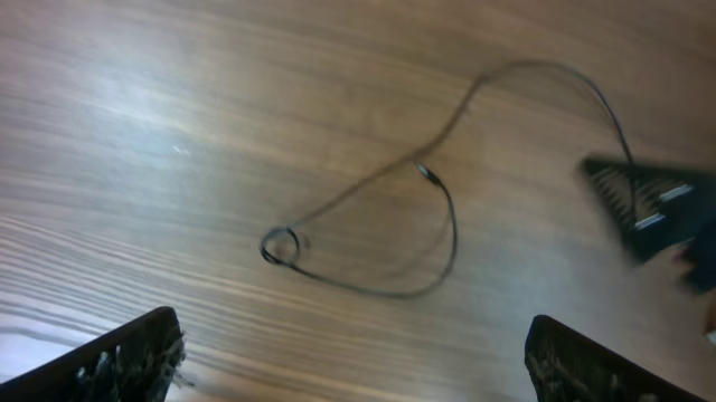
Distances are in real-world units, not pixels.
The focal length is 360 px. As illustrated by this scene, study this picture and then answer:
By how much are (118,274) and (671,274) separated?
26.14 inches

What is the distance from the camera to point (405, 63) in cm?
41.3

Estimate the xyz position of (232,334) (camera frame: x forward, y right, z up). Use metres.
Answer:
(0.384, -0.135, -0.141)

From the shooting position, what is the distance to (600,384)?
0.068 meters

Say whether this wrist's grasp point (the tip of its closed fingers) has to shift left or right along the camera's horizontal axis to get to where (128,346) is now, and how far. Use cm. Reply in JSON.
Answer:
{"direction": "left", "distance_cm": 4.6}

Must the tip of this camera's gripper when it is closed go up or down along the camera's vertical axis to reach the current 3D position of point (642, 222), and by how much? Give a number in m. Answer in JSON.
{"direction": "up", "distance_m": 0.021}

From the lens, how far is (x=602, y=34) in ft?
1.486

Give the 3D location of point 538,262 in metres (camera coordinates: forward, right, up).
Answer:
(0.440, 0.219, -0.075)

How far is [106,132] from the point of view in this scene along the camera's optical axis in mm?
364

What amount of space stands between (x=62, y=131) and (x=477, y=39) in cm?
45.8

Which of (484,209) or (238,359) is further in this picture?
(484,209)

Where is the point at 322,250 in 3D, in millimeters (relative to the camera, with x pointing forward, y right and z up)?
(399, -39, -54)

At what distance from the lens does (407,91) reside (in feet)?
1.356

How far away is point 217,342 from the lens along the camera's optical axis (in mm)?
382

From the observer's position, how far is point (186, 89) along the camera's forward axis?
376 millimetres

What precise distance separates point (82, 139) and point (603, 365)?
44.7 centimetres

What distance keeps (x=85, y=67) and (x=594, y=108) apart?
579mm

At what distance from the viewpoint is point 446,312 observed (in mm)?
422

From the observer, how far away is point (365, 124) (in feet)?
1.332

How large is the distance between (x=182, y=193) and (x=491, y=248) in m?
0.351

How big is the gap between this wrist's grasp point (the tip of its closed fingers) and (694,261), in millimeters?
229

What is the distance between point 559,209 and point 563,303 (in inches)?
4.59

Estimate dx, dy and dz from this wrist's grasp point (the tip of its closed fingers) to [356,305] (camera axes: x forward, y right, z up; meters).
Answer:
(0.310, -0.002, -0.082)

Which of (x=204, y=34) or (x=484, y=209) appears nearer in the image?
(x=204, y=34)
